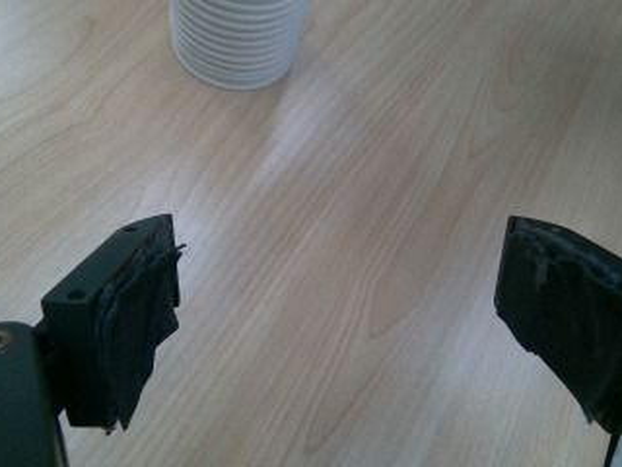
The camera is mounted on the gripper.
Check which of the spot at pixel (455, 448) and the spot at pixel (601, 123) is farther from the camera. the spot at pixel (601, 123)
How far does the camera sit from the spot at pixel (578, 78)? 30.4 centimetres
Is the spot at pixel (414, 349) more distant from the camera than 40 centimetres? no
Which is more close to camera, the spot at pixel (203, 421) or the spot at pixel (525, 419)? the spot at pixel (203, 421)
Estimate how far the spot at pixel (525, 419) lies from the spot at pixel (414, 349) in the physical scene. 6.2 centimetres
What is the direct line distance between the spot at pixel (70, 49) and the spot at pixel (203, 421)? 20.2 centimetres
